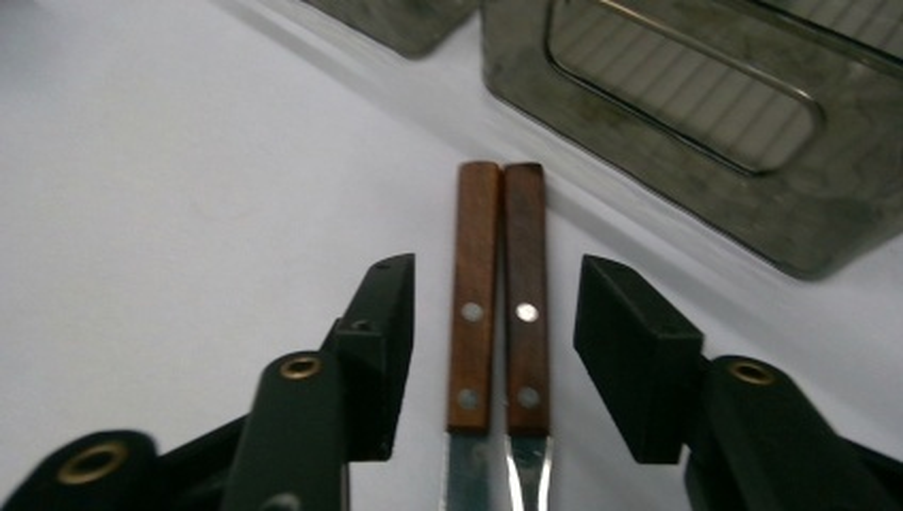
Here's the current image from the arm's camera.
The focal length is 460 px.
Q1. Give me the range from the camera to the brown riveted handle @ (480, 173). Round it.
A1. That's 17 centimetres.

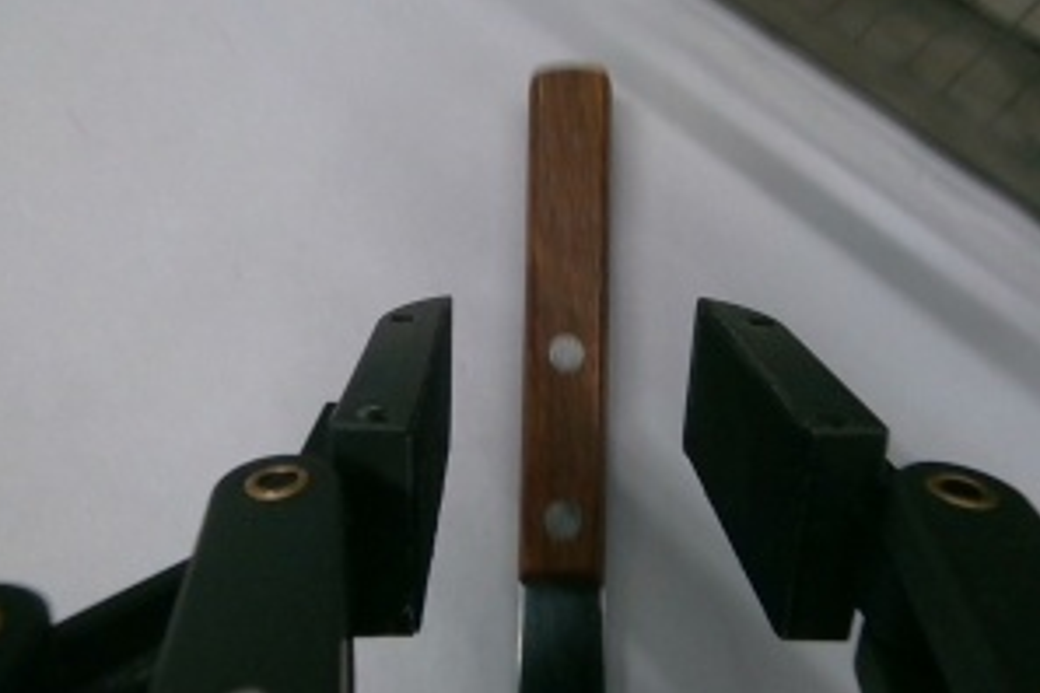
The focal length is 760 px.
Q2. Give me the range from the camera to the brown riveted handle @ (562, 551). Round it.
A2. That's 12 centimetres.

